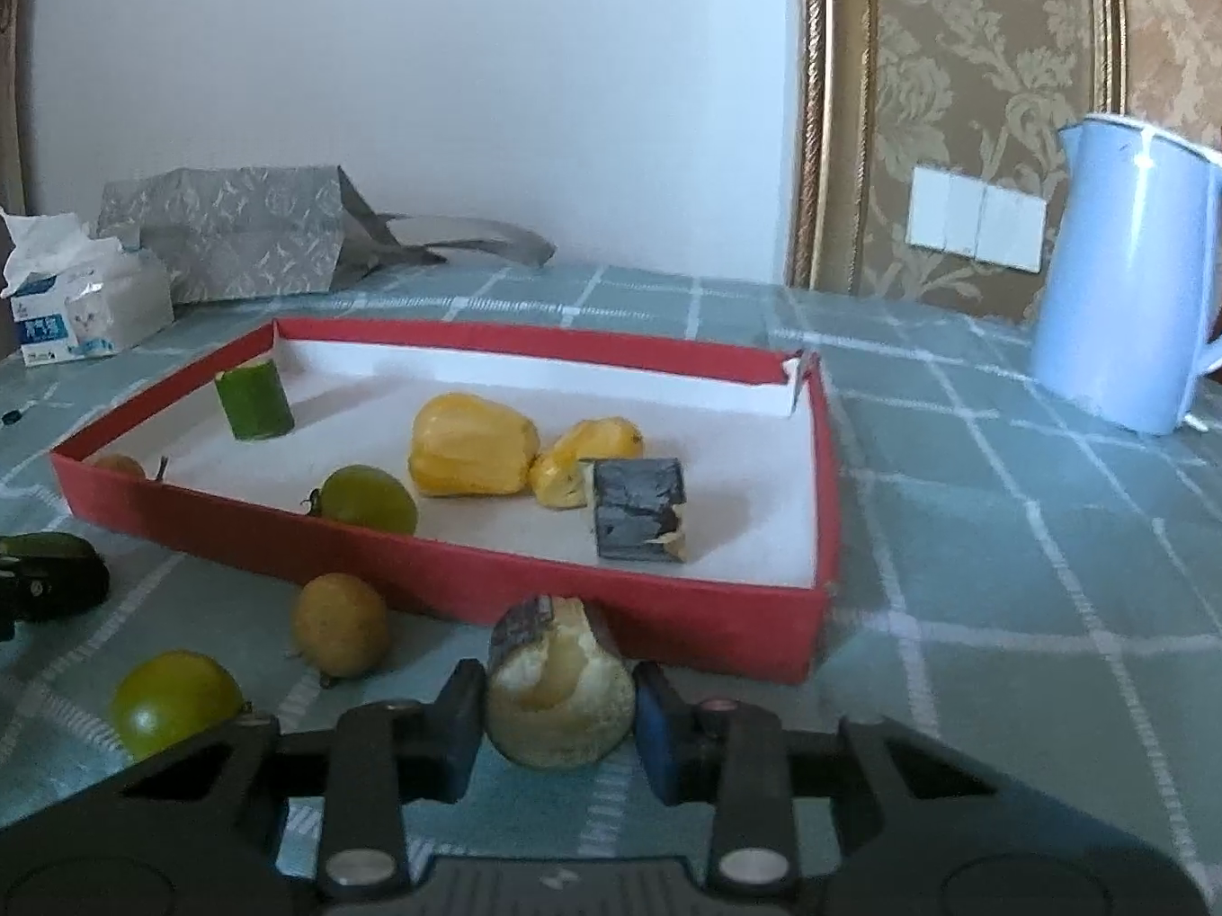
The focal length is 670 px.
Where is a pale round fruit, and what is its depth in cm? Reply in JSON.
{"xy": [340, 617], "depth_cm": 17.6}
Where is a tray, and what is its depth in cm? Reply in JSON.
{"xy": [744, 413], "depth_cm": 32.6}
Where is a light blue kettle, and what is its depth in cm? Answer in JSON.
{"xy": [1114, 369], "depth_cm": 35.5}
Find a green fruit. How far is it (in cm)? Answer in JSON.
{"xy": [170, 698], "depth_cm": 14.0}
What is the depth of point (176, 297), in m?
0.53
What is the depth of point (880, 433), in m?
0.33
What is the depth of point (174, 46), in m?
0.69
